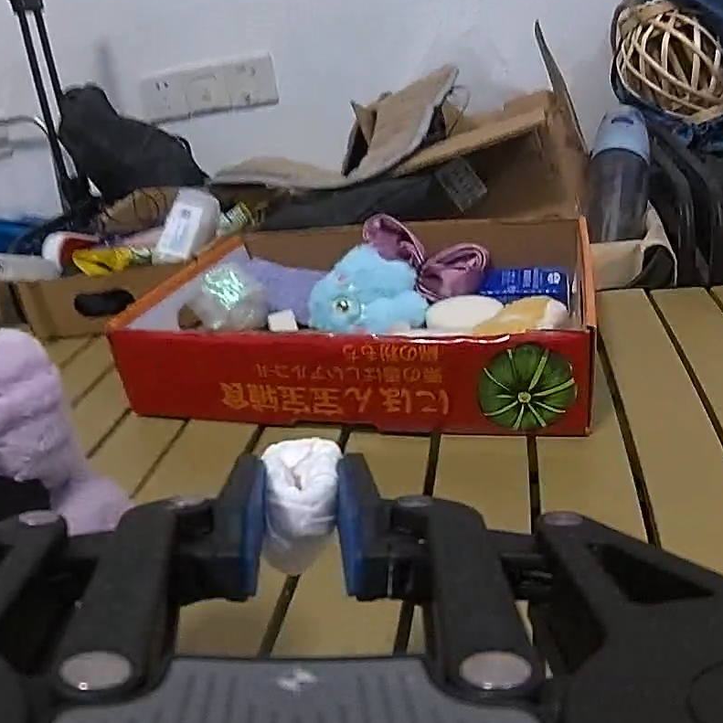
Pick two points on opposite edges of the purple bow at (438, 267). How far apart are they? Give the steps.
Real span: about 9.7 cm
Endpoints: (369, 244), (481, 282)
Span in pixels = sqrt((481 - 369)^2 + (282 - 244)^2) = 118 px
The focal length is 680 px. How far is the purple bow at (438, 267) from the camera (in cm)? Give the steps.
Depth = focal length * real span / span in pixels = 680 * 9.7 / 118 = 55.9 cm
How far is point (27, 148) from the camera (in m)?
1.291
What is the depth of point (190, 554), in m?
0.094
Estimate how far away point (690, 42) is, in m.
0.776
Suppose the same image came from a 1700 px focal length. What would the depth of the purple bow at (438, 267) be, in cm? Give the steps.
Depth = focal length * real span / span in pixels = 1700 * 9.7 / 118 = 139.7 cm
